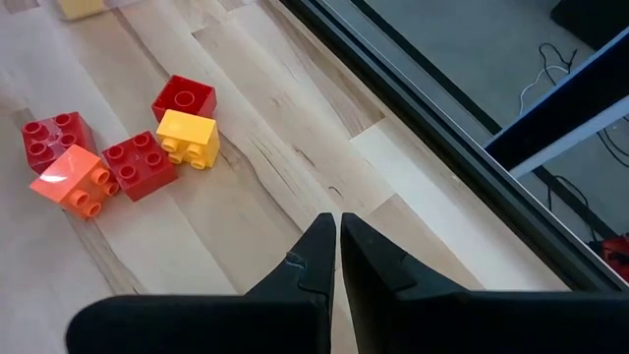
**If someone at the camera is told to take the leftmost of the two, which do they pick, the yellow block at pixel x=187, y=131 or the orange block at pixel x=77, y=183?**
the orange block

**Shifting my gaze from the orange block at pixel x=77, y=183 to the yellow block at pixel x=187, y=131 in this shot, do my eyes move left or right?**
right

